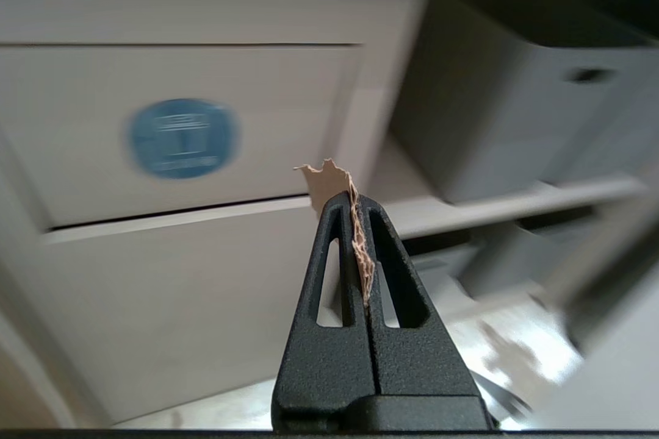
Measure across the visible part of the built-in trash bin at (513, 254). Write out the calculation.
True span ≈ 30.5 cm
Opposite edges: (466, 267), (587, 234)
Apparent span = √((587 − 466)² + (267 − 234)²) = 125 px
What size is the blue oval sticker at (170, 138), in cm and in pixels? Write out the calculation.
True span ≈ 9.6 cm
Opposite edges: (130, 138), (235, 138)
Apparent span = 235 − 130 = 105 px
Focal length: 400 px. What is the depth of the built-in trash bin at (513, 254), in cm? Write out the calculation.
Distance = focal length × true span ÷ apparent span = 400 × 30.5 ÷ 125 = 97.6 cm
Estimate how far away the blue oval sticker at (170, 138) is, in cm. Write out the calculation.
Distance = focal length × true span ÷ apparent span = 400 × 9.6 ÷ 105 = 36.6 cm
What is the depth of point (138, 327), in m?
0.571
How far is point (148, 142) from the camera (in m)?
0.364
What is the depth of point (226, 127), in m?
0.380
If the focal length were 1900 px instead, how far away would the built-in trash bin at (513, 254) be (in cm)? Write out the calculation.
Distance = focal length × true span ÷ apparent span = 1900 × 30.5 ÷ 125 = 463.6 cm
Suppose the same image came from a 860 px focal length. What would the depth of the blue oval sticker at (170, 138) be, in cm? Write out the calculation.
Distance = focal length × true span ÷ apparent span = 860 × 9.6 ÷ 105 = 78.6 cm
